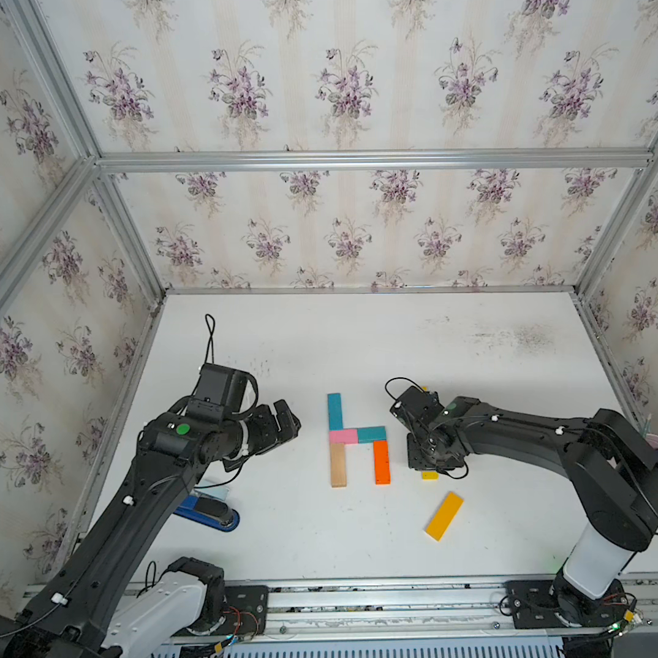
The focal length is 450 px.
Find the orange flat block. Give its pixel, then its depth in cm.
(382, 476), 89.1 cm
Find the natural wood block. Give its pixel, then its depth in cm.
(337, 456), 91.6 cm
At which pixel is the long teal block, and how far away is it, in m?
(336, 422), 0.969 m
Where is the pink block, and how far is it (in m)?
(345, 436), 0.942 m
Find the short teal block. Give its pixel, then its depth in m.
(366, 435), 0.942 m
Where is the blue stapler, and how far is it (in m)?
(214, 514), 0.804 m
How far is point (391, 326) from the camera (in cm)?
115.5
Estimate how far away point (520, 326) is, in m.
1.158
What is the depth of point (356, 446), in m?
0.939
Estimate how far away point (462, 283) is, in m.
1.265
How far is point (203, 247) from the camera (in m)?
1.161
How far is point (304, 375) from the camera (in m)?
1.055
